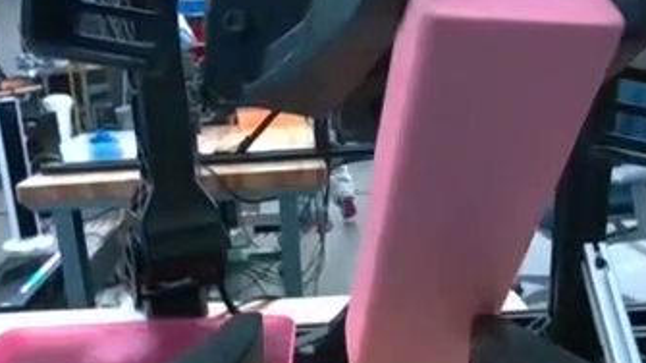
What vertical offset, in the gripper frame, lies between the pink block at pixel [508, 43] and the gripper's approach axis?
A) 2.0 in down B) 2.0 in up
-> B
hmm, the pink block at pixel [508, 43]... left of my hand or right?
A) left B) right
-> B
